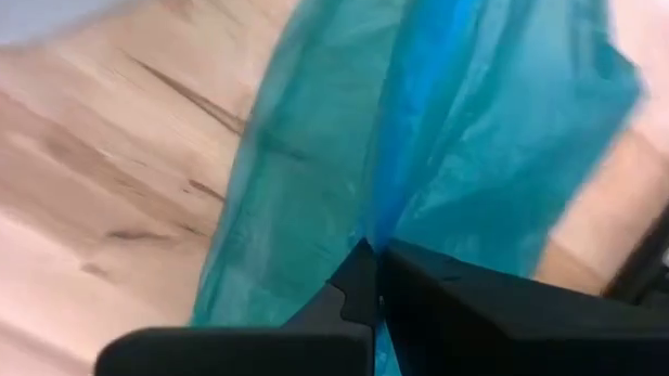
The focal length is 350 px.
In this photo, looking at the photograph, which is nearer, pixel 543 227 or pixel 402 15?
pixel 402 15

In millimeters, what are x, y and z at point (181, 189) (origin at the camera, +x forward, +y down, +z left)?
(190, 1, 82)

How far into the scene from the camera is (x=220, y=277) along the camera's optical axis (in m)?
0.200

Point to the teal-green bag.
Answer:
(380, 214)

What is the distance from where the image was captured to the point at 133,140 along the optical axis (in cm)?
18.3

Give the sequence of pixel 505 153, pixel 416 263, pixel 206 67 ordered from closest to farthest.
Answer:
pixel 416 263 < pixel 206 67 < pixel 505 153

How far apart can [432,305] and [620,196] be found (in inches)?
9.93

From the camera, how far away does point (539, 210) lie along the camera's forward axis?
0.757 feet

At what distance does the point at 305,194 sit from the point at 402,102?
0.077m

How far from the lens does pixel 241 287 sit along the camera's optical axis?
20.2cm

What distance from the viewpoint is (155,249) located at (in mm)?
192

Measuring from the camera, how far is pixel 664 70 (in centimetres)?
22.9

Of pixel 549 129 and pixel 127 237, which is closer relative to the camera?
pixel 127 237

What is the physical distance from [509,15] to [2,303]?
12.68 inches

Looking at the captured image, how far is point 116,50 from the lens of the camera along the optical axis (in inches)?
6.95

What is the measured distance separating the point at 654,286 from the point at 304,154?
244mm

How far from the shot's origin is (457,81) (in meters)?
0.209

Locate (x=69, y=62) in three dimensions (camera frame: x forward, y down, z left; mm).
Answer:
(174, -62, 131)
